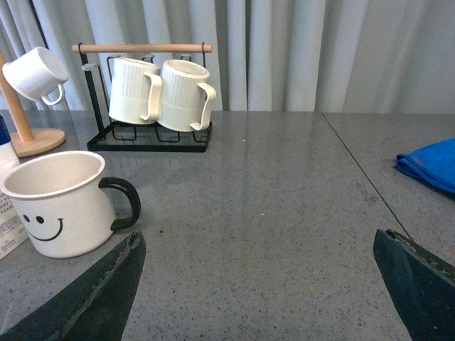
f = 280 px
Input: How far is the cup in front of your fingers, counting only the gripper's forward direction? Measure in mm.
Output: around 125 mm
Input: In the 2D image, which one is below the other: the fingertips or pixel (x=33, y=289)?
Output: pixel (x=33, y=289)
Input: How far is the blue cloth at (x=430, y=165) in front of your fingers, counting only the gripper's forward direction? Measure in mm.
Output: around 282 mm
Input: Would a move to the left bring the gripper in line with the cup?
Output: yes
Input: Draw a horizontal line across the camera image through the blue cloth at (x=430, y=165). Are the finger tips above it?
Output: no
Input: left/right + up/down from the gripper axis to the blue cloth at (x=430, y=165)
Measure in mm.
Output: 284 mm to the right, then 123 mm down
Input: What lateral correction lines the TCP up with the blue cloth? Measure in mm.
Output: 284 mm to the right
